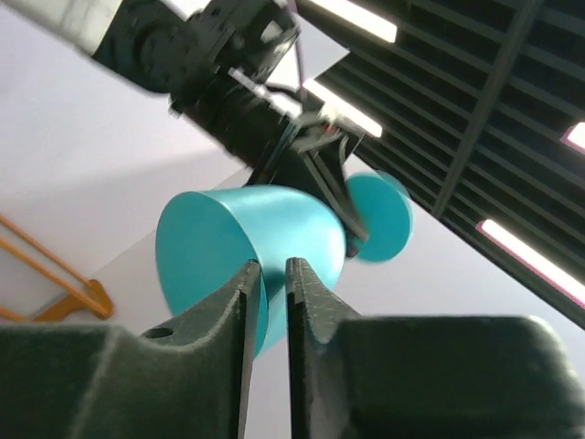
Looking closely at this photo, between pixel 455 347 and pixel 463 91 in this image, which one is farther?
pixel 463 91

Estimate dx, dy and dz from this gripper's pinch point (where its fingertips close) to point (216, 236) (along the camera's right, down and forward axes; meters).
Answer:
(-0.024, -0.011, 0.001)

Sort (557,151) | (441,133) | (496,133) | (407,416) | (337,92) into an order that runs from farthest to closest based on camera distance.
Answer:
(337,92)
(441,133)
(496,133)
(557,151)
(407,416)

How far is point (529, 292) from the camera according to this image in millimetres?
704

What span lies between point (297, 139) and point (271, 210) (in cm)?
12.0

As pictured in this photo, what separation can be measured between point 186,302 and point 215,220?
45 millimetres

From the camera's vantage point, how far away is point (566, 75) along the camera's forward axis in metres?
1.489

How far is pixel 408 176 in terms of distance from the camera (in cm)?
262.6

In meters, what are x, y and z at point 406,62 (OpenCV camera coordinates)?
(0.689, -0.976, 2.176)

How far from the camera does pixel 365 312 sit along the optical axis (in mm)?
720

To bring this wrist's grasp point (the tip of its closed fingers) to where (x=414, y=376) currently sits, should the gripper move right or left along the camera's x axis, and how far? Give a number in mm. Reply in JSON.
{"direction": "right", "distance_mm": 19}

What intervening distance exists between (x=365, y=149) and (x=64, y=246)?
243.4 cm

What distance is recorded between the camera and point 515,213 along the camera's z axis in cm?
205.4

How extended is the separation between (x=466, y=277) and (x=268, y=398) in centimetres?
46.1

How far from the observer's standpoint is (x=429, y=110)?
2.129 meters

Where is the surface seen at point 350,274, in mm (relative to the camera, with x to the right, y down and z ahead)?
(121, 110, 763)

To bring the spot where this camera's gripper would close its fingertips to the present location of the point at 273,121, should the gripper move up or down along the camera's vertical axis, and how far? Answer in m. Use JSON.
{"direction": "up", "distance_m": 0.097}

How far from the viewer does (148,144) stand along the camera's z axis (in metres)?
0.701

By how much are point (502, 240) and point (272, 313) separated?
97.35 inches

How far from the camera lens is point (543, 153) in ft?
5.598

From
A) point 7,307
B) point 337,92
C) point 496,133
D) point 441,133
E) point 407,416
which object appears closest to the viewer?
point 407,416

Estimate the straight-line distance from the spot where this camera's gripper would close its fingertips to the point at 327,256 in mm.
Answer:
38

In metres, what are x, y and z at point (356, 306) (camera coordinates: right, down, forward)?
(0.127, 0.169, 0.727)

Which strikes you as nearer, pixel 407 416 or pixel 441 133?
pixel 407 416

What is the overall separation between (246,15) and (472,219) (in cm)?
243.9

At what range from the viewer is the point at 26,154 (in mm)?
563

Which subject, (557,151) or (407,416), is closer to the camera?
(407,416)
